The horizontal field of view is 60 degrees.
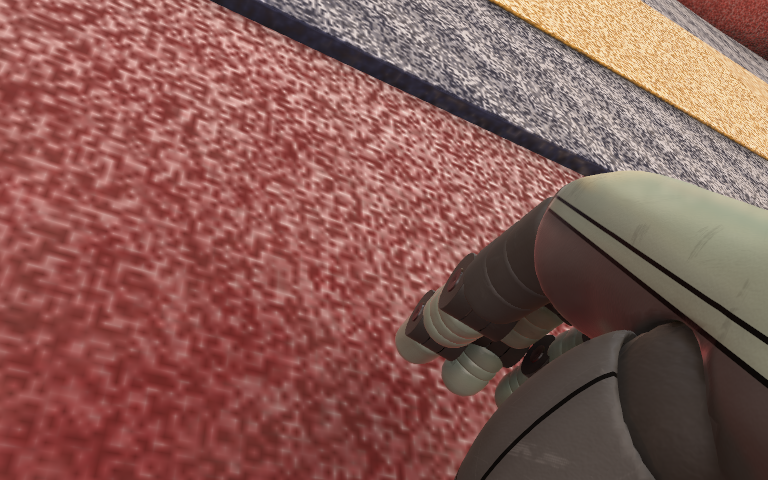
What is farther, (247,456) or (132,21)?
(132,21)

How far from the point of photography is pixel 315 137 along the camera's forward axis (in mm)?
372

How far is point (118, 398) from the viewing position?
226 mm

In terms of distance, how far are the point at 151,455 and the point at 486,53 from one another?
0.419 m

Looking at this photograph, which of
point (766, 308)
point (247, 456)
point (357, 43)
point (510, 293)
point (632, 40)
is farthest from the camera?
point (632, 40)

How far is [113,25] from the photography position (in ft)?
1.110

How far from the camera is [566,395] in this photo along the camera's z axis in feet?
0.301

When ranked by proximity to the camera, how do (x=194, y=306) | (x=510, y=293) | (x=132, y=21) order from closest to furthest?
1. (x=510, y=293)
2. (x=194, y=306)
3. (x=132, y=21)

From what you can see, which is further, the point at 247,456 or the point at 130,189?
the point at 130,189

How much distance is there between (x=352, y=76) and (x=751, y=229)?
36.3cm

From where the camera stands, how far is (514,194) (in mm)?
452

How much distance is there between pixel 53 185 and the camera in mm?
262

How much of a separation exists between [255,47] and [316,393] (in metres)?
0.222

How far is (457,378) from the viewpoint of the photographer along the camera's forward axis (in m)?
0.241

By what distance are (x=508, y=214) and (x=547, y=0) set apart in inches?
14.14

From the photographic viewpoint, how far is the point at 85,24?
0.328 meters

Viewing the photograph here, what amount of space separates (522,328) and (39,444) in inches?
6.23

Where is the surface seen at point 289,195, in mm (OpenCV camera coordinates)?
(-47, -22, 332)

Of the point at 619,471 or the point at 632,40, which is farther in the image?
the point at 632,40

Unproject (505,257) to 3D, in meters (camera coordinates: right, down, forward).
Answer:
(0.031, 0.005, 0.171)

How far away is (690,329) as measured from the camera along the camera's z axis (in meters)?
0.090

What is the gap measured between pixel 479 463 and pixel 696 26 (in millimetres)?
1128

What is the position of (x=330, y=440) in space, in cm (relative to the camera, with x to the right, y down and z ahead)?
(-2.1, 7.9, 26.0)
